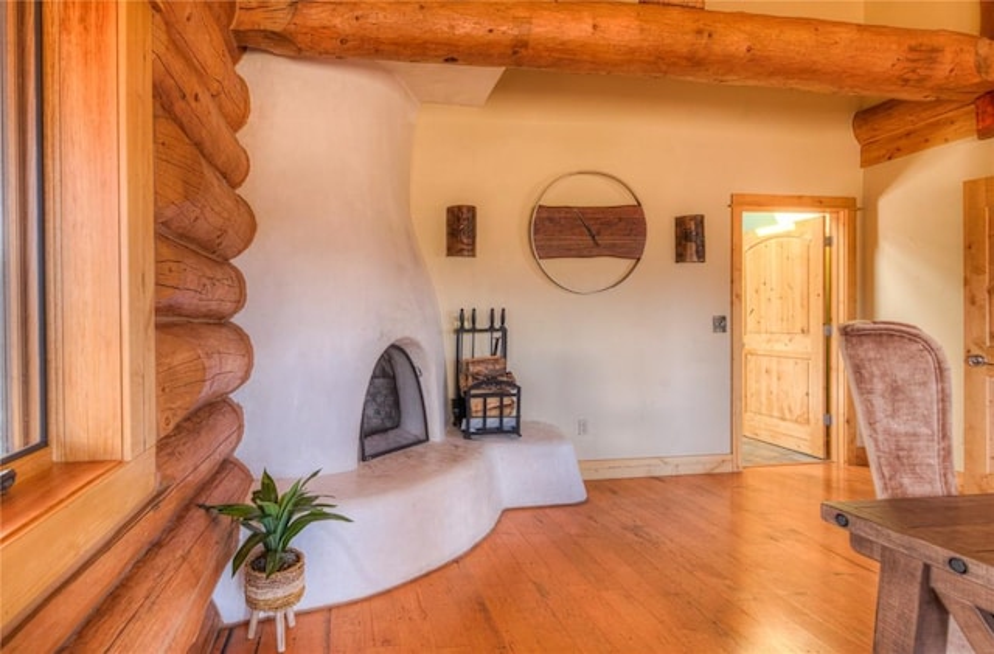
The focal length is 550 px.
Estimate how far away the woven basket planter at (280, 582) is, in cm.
190.4
